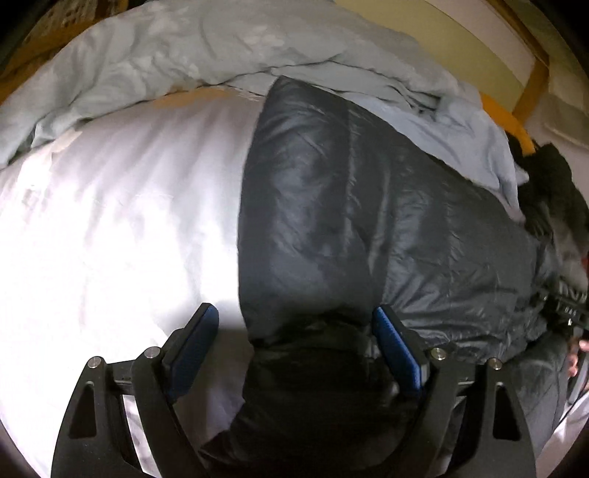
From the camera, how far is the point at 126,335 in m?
0.087

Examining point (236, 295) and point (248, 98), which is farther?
point (248, 98)

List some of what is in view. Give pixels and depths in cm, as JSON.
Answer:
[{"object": "white sheet", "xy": [110, 220], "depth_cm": 12.0}]

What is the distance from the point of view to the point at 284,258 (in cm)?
9.5

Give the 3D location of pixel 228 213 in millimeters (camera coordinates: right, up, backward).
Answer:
(-45, 23, -155)

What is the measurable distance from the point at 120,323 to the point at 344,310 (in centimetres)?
11.6

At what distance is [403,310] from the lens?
0.116 m

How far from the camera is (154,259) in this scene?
0.116m

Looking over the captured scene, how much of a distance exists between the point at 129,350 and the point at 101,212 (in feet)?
0.340

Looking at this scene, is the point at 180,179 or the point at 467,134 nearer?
the point at 180,179

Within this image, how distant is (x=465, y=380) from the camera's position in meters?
0.053

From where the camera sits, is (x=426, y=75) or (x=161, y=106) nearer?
(x=161, y=106)

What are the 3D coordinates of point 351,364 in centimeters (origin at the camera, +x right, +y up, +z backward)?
(2.6, -5.3, -8.9)

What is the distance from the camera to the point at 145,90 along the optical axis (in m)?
0.239

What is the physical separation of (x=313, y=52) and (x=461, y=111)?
44.2 centimetres

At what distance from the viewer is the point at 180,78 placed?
27.5 centimetres

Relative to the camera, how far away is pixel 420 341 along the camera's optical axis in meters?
0.074

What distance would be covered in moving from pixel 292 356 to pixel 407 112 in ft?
1.572
